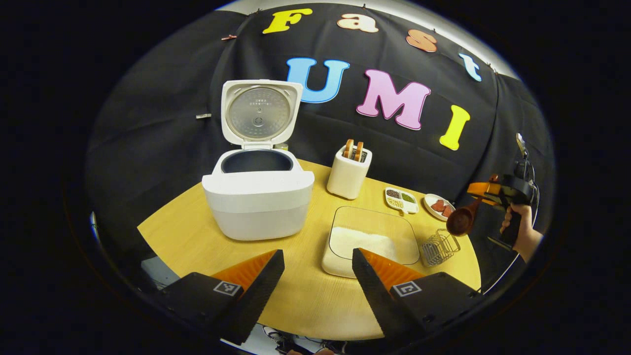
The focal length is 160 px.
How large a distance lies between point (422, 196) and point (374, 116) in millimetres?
520

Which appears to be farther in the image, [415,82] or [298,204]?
[415,82]

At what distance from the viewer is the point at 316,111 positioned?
0.72 metres

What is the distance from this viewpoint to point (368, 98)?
635 mm

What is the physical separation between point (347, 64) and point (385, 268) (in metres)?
0.87

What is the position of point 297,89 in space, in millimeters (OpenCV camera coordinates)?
(-55, -305, 391)

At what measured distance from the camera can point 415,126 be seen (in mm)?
623

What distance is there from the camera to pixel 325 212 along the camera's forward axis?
0.50 m

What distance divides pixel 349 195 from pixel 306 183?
305 mm

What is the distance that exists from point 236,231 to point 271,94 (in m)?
0.42

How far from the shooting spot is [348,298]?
244mm

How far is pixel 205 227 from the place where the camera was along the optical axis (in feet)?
1.14

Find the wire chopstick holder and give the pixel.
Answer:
(439,246)

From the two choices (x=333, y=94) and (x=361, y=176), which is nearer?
(x=361, y=176)

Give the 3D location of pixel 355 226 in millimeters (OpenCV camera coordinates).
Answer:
(112, 146, 419)

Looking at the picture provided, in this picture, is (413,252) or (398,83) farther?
(398,83)

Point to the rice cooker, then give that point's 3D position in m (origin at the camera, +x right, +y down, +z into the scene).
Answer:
[258,197], at (-0.098, 0.032, 0.253)

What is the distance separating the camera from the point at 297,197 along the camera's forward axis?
0.949ft

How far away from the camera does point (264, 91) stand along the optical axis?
37.5 centimetres

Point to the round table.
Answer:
[305, 300]
